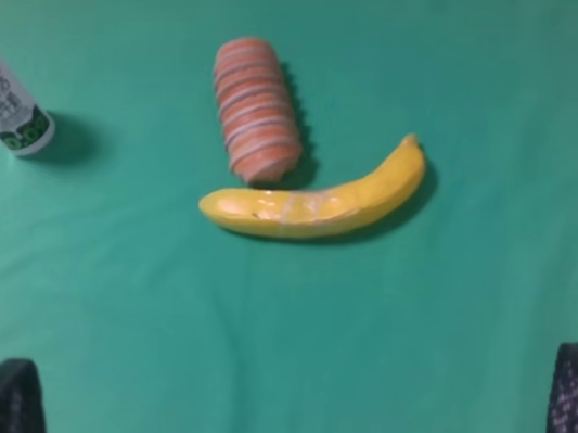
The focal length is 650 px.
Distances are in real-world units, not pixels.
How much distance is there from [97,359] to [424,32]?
0.403m

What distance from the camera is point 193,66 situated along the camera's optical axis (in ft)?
2.082

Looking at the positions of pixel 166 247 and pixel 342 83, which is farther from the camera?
pixel 342 83

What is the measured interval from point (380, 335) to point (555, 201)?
170 millimetres

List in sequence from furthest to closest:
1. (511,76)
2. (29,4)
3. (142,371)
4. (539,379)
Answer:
(29,4)
(511,76)
(142,371)
(539,379)

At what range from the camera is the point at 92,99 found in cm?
63.5

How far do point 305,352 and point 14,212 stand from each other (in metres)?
0.298

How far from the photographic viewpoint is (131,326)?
1.677 ft

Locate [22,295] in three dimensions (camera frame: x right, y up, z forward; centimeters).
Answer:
(-22.2, -6.6, 54.1)

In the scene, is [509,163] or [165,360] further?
[509,163]

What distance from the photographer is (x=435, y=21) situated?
611 mm

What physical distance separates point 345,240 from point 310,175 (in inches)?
2.70

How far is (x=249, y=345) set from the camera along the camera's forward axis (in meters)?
0.488

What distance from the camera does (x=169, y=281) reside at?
0.525 meters

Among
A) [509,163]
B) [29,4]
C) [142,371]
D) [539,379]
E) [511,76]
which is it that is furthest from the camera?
[29,4]

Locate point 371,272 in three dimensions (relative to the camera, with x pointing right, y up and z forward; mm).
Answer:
(63, -43, 501)

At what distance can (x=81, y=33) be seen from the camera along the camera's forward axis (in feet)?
2.246

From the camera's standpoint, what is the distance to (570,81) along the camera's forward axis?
556 millimetres

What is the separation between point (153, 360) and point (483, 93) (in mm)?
349

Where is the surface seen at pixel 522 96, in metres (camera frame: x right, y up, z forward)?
(0.194, 0.100, 0.557)

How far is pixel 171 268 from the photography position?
0.531 meters

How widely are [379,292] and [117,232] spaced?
0.746ft

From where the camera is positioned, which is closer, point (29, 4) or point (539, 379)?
point (539, 379)
